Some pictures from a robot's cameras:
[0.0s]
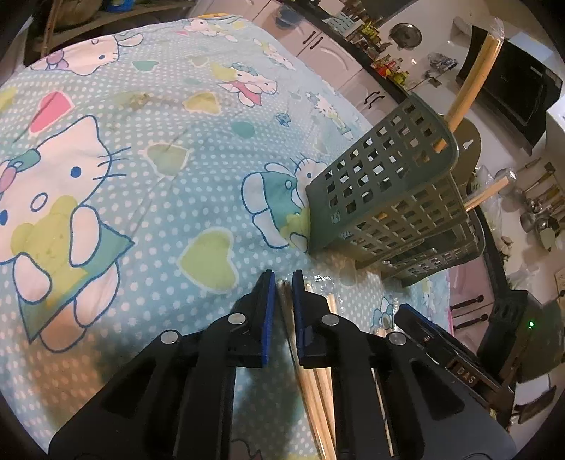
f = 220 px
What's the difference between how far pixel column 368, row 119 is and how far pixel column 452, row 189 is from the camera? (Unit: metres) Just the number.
0.936
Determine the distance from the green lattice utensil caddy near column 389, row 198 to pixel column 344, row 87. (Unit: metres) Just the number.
1.601
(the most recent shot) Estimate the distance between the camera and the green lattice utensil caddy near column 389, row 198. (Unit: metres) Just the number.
0.111
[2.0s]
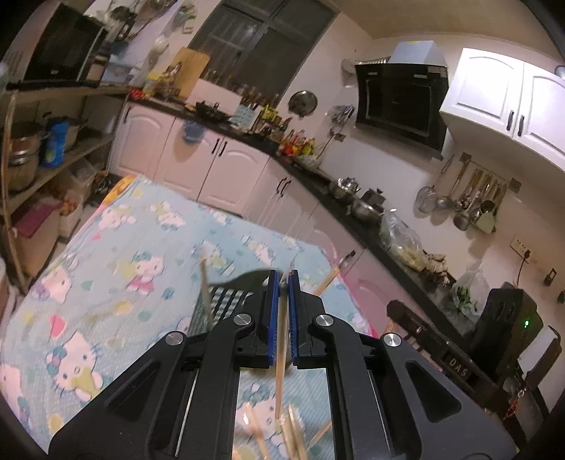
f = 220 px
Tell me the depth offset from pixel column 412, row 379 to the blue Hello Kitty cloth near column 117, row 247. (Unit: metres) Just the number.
0.289
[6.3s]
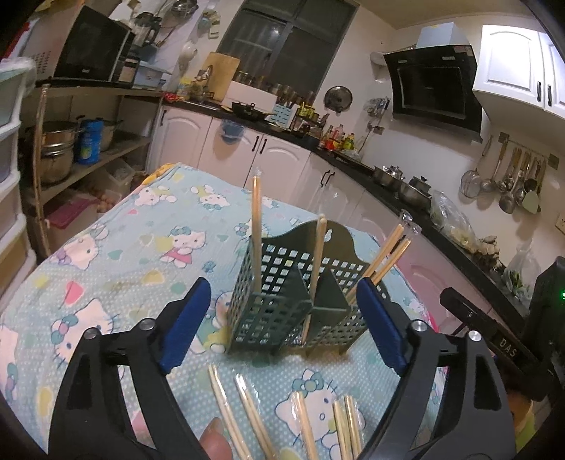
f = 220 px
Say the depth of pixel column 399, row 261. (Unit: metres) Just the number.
0.698
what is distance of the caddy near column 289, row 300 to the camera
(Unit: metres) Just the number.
0.189
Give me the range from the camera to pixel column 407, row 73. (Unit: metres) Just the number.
1.112
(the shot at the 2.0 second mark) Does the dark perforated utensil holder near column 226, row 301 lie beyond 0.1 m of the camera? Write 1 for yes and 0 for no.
1
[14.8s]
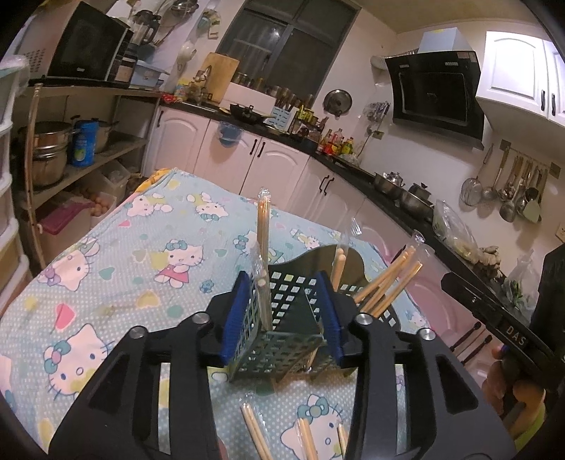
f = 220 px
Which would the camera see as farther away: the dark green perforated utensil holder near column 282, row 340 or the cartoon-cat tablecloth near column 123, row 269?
cartoon-cat tablecloth
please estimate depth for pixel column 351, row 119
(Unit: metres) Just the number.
2.022
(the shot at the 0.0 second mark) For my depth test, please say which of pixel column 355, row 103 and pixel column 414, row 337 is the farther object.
pixel column 355, row 103
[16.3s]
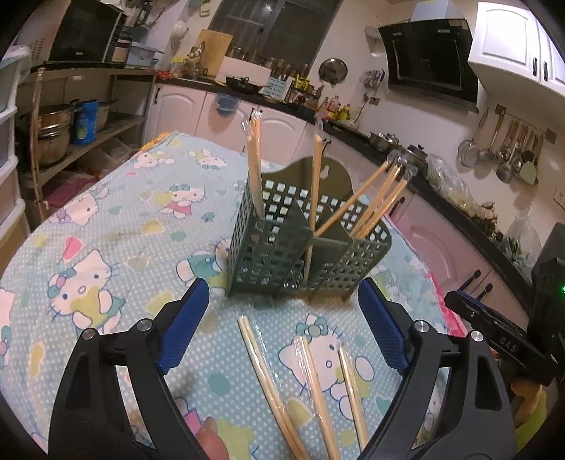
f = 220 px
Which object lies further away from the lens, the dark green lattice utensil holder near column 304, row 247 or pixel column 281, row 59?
pixel column 281, row 59
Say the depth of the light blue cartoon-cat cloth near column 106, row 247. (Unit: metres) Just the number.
0.199
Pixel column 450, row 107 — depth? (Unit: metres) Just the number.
0.927
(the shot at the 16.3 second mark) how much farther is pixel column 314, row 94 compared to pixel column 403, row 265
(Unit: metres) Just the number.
1.420
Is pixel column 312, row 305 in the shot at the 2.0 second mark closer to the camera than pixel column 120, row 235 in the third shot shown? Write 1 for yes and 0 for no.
1
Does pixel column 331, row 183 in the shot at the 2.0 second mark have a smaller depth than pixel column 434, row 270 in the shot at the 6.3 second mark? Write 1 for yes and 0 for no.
0
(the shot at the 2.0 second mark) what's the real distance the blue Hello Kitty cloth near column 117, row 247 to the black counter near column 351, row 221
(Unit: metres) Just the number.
0.787
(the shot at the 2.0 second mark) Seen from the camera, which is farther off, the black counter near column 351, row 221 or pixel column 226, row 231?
black counter near column 351, row 221
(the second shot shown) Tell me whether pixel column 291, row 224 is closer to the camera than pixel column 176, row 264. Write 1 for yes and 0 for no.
0
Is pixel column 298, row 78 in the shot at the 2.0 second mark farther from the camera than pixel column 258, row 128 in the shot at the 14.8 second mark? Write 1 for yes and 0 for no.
1
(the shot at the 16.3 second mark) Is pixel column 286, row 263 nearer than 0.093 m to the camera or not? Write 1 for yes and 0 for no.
0
